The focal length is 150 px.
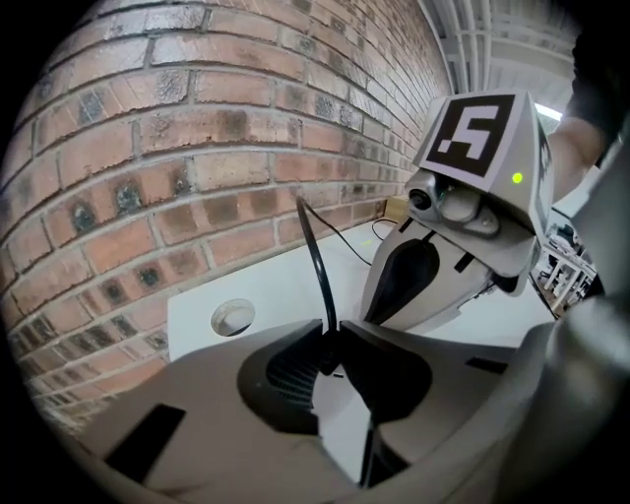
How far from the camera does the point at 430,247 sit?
0.09 metres

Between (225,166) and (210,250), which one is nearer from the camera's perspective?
(225,166)

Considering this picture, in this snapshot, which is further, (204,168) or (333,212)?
(333,212)

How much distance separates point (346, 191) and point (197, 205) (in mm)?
319

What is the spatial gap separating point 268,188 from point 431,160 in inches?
8.82

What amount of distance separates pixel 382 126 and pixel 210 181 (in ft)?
1.56

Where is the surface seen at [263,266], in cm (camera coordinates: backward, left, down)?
(-25.2, 11.1, 3.6)

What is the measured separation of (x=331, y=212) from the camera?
35.4 centimetres

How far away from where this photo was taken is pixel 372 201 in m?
0.48

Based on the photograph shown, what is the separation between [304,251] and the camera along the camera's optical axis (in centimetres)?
30.5

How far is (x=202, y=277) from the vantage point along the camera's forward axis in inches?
7.64

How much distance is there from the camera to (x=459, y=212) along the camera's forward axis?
2.65 inches

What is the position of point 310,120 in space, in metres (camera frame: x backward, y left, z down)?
(-0.220, 0.027, -0.227)

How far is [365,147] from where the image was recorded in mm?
349

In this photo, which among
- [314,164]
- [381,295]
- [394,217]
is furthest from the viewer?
[394,217]

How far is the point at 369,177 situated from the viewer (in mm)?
413

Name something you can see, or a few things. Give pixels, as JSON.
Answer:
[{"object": "cable", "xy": [315, 256]}, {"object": "dark plug", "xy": [330, 357]}]

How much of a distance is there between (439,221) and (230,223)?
25.2 centimetres
